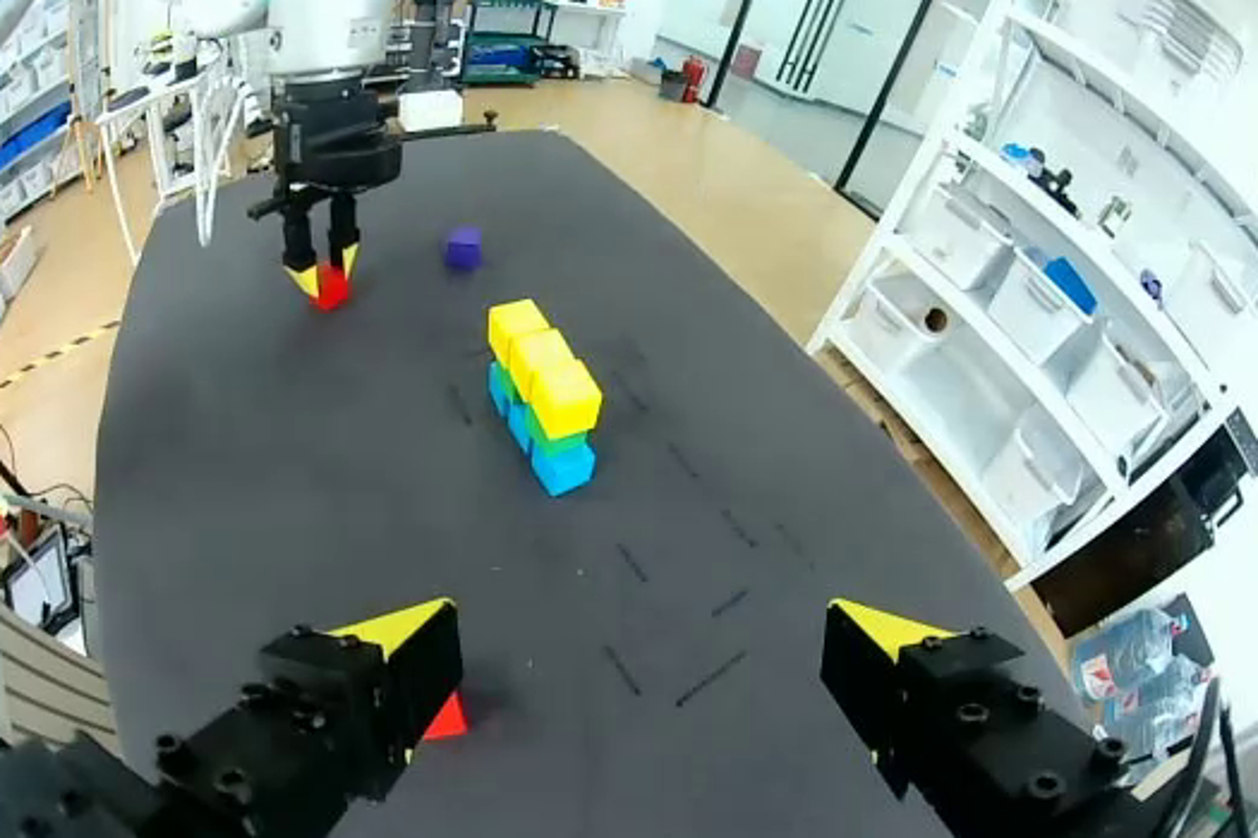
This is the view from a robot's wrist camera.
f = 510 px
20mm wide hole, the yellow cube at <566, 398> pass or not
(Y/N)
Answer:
N
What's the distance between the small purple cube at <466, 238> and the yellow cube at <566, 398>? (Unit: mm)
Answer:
273
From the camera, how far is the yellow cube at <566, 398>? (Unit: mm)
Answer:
276
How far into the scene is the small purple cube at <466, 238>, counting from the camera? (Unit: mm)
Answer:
443
